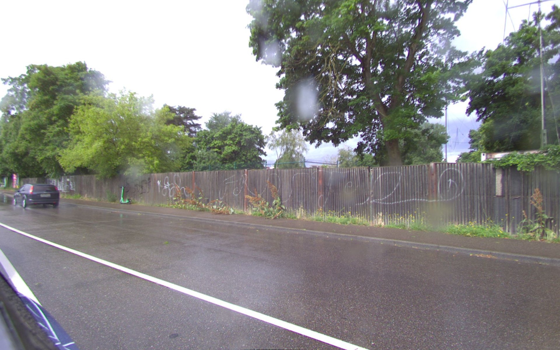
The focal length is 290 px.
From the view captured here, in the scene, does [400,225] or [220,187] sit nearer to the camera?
[400,225]

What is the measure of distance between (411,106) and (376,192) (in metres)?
8.25

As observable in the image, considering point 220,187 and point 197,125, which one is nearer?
point 220,187

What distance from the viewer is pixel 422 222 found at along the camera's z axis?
361 inches

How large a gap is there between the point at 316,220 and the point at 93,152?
15.0m

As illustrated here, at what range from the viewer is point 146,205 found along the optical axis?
741 inches

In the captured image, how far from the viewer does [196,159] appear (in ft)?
208

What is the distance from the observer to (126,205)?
63.4 feet

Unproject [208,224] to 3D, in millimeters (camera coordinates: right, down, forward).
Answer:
(-2644, 1936, 11445)

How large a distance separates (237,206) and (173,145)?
11948 mm

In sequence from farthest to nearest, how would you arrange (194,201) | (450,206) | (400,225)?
(194,201) > (400,225) > (450,206)

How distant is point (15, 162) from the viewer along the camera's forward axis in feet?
103

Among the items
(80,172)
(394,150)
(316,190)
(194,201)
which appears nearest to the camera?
(316,190)

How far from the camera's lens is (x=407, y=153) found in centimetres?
2189

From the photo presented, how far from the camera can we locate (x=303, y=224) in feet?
36.0

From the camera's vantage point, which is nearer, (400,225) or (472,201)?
(472,201)

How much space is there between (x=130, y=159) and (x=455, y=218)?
63.9 ft

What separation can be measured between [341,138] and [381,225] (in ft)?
36.2

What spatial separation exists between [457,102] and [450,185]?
10286 mm

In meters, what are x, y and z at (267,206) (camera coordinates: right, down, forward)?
(-0.36, 1.34, 12.28)

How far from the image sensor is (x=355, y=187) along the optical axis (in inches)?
416

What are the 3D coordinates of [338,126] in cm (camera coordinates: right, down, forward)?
(399, -291, 1840)

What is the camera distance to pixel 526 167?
24.7 feet
